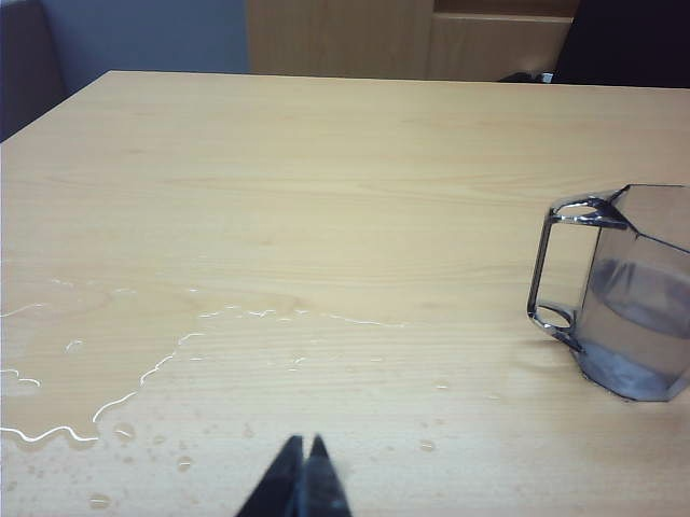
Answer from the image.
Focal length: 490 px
How far do I shift left or right to line up with the mug near x=636, y=303?
14.9 cm right.

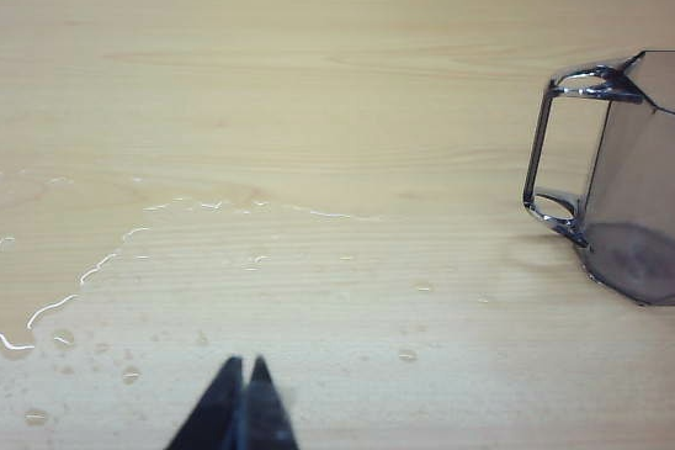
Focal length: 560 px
How far do I shift left or right to line up with the mug near x=623, y=184?
15.1 cm right.

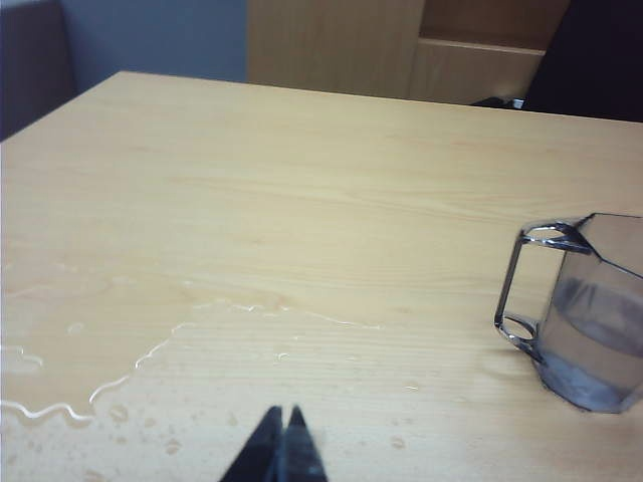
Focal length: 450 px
How far do I shift left or right to line up with the mug near x=582, y=312?
14.8 cm right.

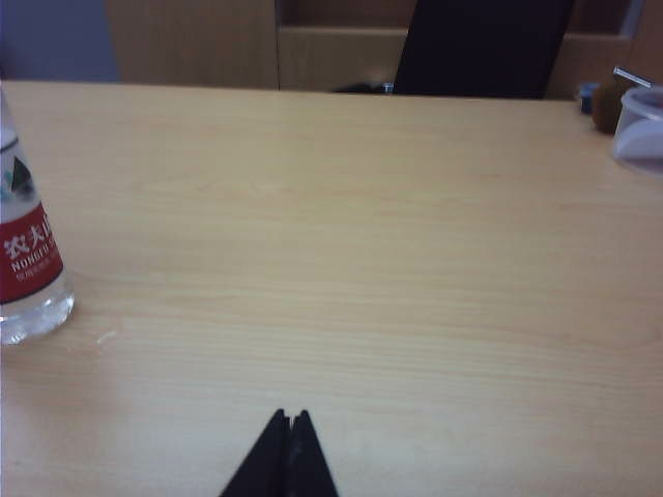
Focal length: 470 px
How far do I shift left or right to line up with the bottle near x=26, y=254?
18.0 cm left.

